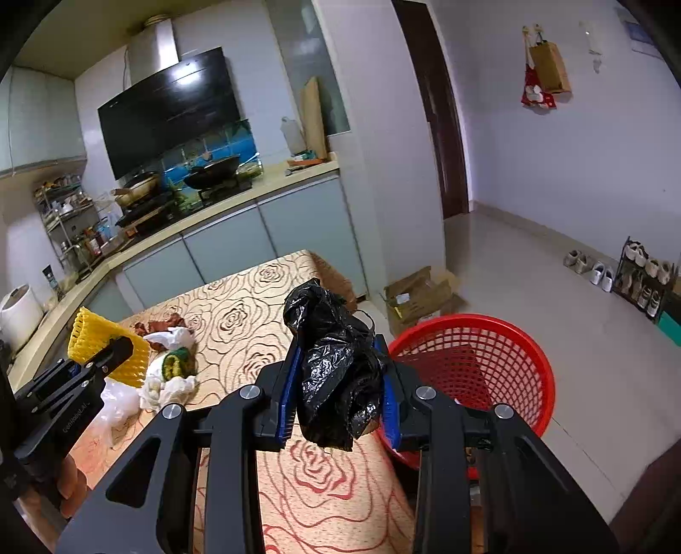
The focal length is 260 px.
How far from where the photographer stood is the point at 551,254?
4.324 ft

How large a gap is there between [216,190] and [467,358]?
4.292 feet

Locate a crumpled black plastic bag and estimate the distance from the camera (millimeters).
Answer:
(336, 367), 91 millimeters

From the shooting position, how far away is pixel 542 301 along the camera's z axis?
1055 mm

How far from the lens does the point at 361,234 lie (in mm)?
1165

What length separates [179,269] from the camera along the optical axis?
1.017 metres

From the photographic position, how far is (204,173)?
99.6cm

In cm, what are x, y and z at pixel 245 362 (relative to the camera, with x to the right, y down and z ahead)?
(-12.7, 11.2, 33.0)

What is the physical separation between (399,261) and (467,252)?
817 millimetres

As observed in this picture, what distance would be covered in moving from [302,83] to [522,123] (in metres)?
1.482

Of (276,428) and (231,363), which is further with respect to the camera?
(231,363)

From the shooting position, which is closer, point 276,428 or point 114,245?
point 276,428

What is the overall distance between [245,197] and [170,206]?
543mm

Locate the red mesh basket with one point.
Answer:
(490, 362)

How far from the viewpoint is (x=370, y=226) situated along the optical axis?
3.404 feet

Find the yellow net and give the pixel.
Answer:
(107,341)

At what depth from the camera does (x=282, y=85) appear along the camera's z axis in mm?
1251

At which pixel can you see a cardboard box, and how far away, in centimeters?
[422, 294], 105.2 centimeters

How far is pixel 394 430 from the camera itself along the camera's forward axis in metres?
0.065

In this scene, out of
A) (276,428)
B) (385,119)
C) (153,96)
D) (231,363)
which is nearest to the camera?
(276,428)

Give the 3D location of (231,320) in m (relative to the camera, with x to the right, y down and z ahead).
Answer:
(-0.183, 0.069, 0.422)
